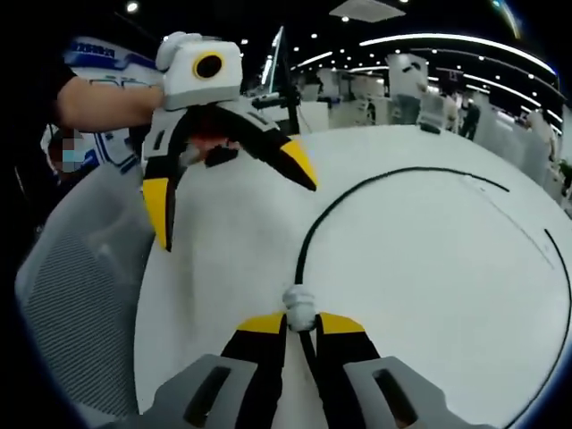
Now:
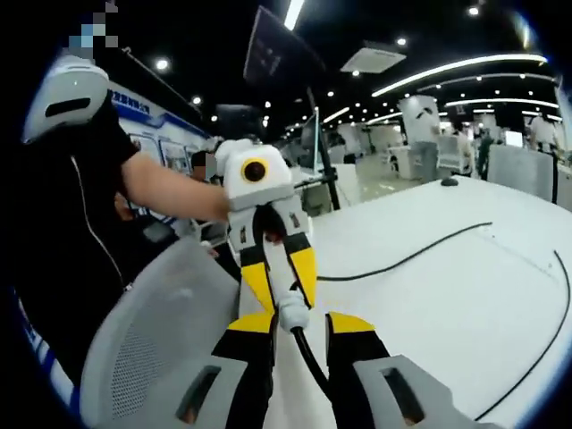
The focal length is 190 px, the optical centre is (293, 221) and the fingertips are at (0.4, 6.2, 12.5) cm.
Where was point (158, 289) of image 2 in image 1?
[68, 231]
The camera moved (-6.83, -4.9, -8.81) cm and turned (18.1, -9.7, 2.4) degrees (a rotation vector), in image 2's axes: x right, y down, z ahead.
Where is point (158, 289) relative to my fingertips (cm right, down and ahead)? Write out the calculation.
Match in image 1: (68, 231)
Lens distortion: too large to triangulate
Depth ≈ 22.4 cm
Right of the camera ≈ -20.7 cm
Down from the camera ≈ 10.3 cm
Offset = (right, down, depth) - fingertips = (-20.7, 10.3, 22.4) - (0.4, 6.2, 12.5) = (-21.1, 4.1, 9.9) cm
Between the fingers? no
